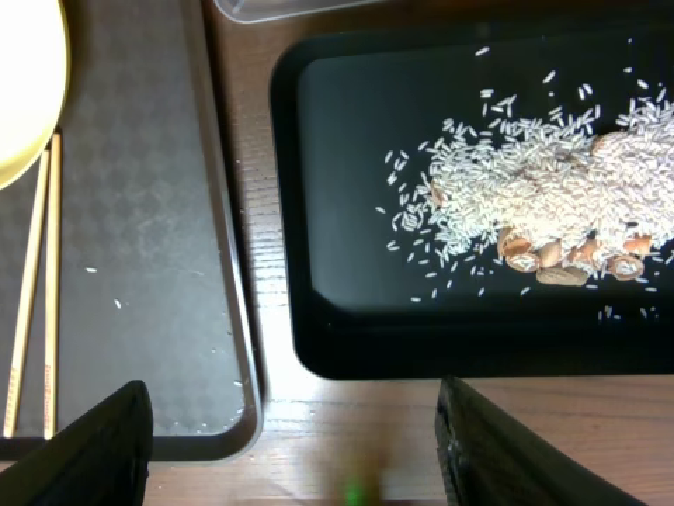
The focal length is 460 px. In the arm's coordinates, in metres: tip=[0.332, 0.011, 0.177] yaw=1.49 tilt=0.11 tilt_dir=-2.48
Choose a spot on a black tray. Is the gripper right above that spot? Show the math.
Black tray: pixel (368, 89)
Spot straight below the gripper: (311, 203)
Error right in the picture ≈ 0.029 m
Error up in the picture ≈ 0.065 m
Picture right, in the arm's axes = (cos(yaw), sin(yaw)) = (cos(1.49), sin(1.49)) = (0.081, 0.997)
Picture up, in the arm's axes = (-sin(yaw), cos(yaw)) = (-0.997, 0.081)
Move = error right × picture right + error up × picture up = 0.029 × (0.081, 0.997) + 0.065 × (-0.997, 0.081) = (-0.062, 0.034) m
New position = tip + move = (0.332, 0.011) + (-0.062, 0.034) = (0.270, 0.045) m
Distance to move = √((-0.062)² + 0.034²) = 0.071 m
Lined up (within 0.02 m)? 0.071 ≥ 0.02, so no
